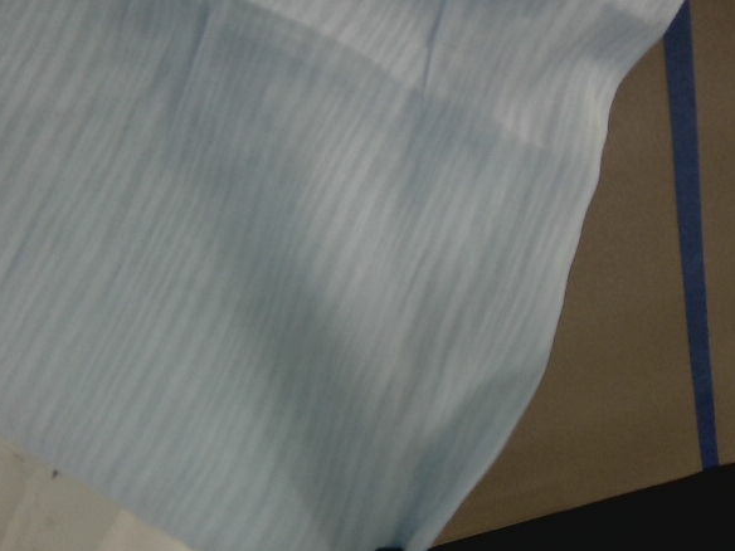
Give me the depth of the spot at (162,478).
Answer: 20.0cm.
Quick one: depth of the spot at (154,432)?
Answer: 19.9cm.
Depth estimate for the spot at (579,86), please.
Answer: 20.5cm.
Depth reading at the spot at (429,247)?
Answer: 20.5cm.
Depth of the spot at (556,67) from the viewer?
Answer: 20.3cm.
